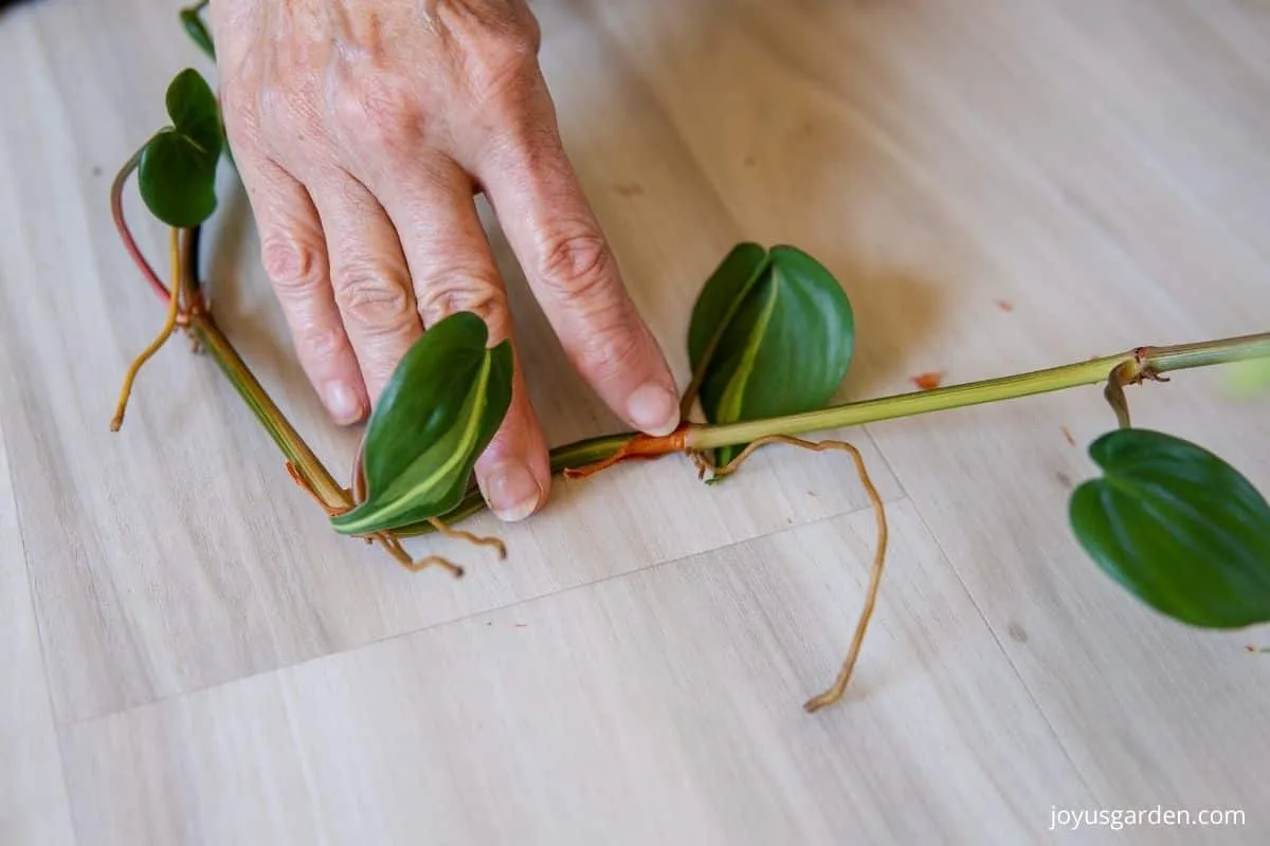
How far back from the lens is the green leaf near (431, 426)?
36.2 centimeters.

